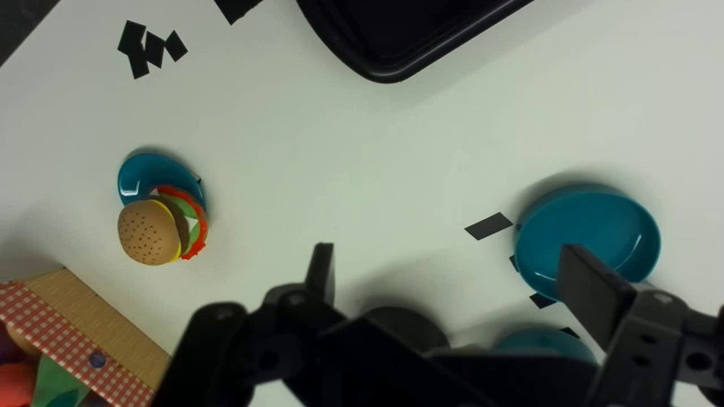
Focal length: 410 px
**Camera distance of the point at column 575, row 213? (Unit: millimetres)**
368 mm

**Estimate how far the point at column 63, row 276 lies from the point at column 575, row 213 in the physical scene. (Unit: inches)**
22.7 in

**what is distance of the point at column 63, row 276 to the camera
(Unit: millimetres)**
507 mm

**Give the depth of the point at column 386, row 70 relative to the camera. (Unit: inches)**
12.7 in

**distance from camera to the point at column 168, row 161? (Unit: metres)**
0.414 m

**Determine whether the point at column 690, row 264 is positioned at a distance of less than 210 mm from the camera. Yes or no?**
No

